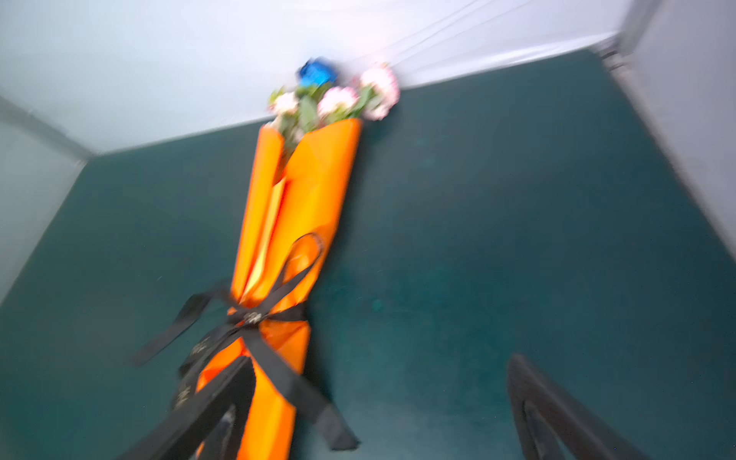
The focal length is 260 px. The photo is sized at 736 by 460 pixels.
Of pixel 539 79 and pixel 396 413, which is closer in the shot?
pixel 396 413

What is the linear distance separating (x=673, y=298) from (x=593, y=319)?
0.264ft

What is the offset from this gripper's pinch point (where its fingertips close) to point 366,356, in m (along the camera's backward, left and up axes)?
(-0.213, 0.007, -0.097)

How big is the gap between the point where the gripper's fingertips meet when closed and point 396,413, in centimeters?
23.1

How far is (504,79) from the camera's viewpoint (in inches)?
18.04

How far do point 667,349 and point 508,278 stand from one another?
0.147 metres

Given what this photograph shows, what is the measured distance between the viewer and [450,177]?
0.393 metres

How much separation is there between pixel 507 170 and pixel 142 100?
728 millimetres

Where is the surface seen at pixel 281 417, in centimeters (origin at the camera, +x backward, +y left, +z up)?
(-26.3, 9.4, -18.5)

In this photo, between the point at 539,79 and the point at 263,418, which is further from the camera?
the point at 539,79

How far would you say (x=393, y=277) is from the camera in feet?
1.125

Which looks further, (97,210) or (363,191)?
(97,210)

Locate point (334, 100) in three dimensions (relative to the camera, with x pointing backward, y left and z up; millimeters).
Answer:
(-434, 66, 196)

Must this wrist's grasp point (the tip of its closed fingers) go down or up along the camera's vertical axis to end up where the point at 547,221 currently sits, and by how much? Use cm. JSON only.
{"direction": "up", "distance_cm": 5.4}

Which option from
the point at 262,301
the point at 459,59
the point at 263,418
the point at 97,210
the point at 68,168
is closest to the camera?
the point at 263,418

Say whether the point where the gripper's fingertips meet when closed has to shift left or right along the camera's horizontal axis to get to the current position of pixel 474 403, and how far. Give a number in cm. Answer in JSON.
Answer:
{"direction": "right", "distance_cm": 10.5}

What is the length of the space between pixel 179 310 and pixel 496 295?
457 millimetres

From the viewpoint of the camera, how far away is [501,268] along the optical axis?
0.317 m

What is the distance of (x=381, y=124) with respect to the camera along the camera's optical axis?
0.477 m

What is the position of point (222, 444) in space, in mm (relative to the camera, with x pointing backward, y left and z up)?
(-79, 47, -64)

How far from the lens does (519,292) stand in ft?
0.989

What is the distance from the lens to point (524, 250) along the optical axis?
32.0 centimetres

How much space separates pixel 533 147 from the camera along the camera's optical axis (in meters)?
0.383

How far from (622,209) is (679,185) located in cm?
7.2

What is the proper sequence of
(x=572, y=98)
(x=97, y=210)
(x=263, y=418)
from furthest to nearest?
(x=97, y=210) → (x=572, y=98) → (x=263, y=418)

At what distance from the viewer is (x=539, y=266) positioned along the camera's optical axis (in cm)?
30.8

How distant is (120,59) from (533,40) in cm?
74.4
